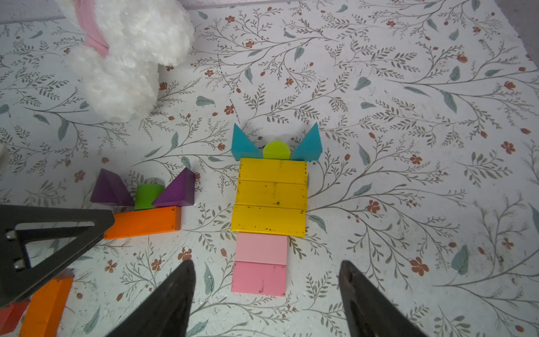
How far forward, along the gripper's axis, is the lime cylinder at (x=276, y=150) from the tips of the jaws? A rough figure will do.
About 16 centimetres.
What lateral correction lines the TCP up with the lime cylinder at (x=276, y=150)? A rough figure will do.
Right by 1 centimetre.
